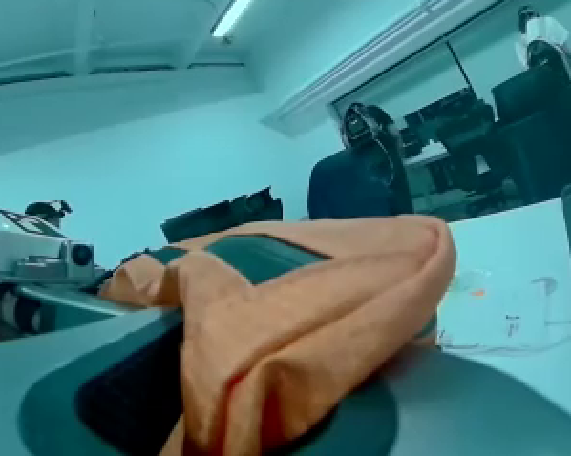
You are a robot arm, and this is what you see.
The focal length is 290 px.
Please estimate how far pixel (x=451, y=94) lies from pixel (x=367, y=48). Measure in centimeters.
113.1 centimeters
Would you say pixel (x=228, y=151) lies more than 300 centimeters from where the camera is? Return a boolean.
True
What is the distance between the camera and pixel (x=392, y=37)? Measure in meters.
2.642 meters
